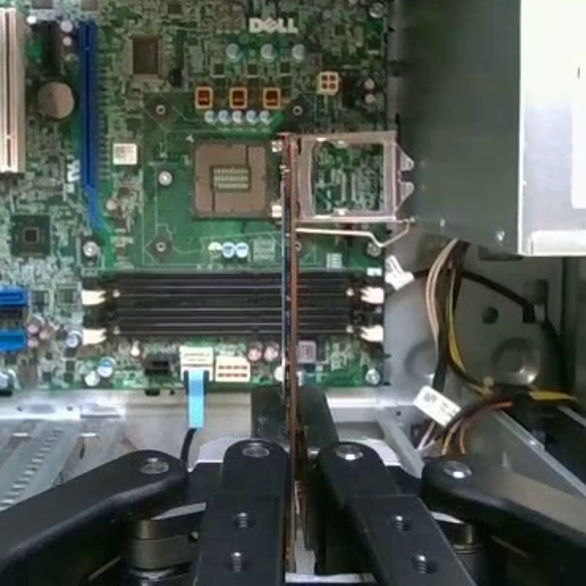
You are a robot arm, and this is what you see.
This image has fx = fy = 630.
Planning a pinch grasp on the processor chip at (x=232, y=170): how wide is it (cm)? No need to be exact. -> 4
